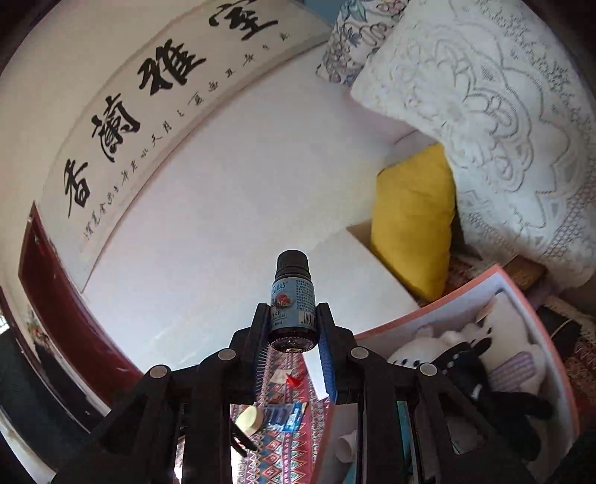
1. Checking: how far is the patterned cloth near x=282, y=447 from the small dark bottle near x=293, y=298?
Estimated: 51.8 cm.
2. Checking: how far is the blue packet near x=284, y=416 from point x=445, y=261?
Estimated: 51.2 cm.
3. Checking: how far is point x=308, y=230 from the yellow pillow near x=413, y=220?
Estimated: 35.5 cm.
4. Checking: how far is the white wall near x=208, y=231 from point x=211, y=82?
Estimated: 51.9 cm.
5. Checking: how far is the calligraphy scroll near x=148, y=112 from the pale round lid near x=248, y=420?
Estimated: 102.3 cm.
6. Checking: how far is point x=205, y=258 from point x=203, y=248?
Estimated: 3.6 cm.
